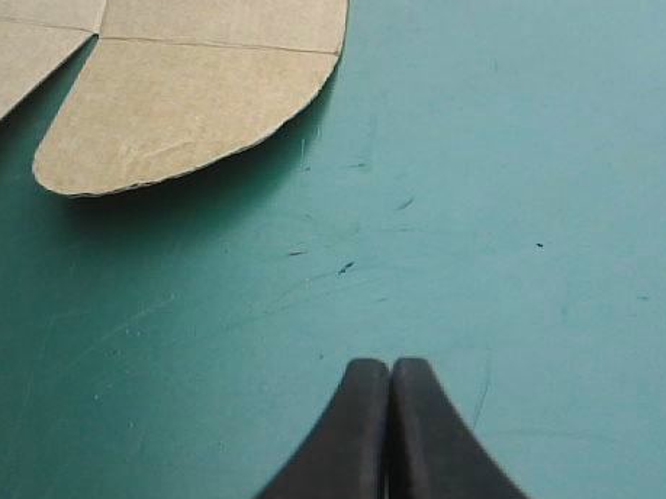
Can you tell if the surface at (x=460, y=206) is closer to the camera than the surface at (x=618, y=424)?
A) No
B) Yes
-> A
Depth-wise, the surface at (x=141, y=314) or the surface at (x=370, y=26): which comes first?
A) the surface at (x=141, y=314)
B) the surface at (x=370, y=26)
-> A
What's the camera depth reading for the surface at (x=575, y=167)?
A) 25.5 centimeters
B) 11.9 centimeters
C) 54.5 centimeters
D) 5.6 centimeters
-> A
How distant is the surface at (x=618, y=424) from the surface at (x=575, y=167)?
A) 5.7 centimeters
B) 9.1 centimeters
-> B
